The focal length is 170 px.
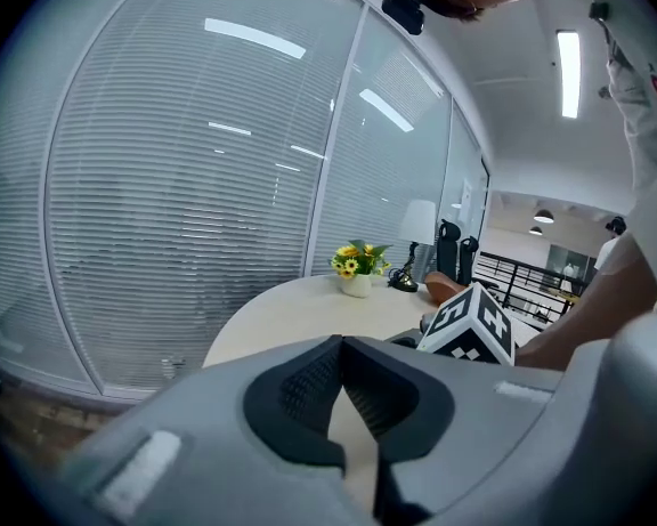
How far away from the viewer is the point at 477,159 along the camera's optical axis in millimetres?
1583

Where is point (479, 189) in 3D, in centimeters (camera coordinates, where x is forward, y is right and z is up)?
(183.9, 216.5, 103.3)

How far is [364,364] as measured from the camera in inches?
3.26

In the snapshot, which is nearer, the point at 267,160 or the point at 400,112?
the point at 267,160

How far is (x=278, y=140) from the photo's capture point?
1.783ft

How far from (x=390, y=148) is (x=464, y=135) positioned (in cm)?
140.6

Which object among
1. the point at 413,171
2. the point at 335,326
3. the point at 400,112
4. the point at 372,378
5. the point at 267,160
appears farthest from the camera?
the point at 413,171

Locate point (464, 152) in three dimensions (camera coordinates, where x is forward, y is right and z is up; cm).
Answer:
(131.0, 144.0, 116.8)

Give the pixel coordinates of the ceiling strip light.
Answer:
(568, 72)

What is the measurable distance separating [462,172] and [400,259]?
1286 mm

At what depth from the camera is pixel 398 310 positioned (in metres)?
0.498

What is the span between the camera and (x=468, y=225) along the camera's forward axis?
1.774 m

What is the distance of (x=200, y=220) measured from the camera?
501 mm

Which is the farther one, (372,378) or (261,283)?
(261,283)

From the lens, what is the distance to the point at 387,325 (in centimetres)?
41.1

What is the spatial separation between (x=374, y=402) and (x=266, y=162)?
2.273 feet

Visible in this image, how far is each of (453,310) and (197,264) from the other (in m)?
0.705

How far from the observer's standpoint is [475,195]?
173.8cm
